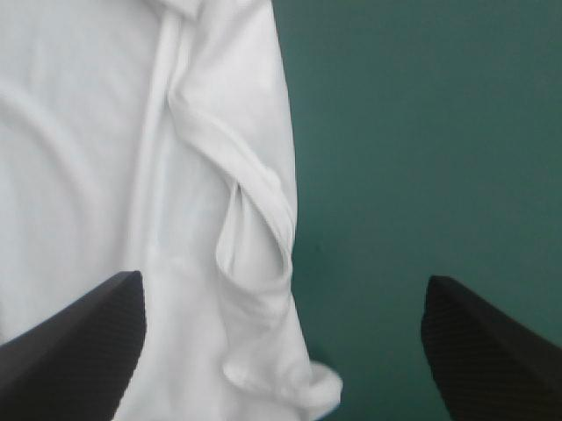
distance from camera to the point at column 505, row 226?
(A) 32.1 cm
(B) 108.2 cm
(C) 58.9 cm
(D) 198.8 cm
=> A
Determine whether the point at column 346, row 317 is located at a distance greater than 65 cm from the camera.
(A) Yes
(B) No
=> B
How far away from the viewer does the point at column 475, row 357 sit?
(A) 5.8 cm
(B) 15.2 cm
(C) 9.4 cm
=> C
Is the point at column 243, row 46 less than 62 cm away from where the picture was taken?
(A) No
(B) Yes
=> B
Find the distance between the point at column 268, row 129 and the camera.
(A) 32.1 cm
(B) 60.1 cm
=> A
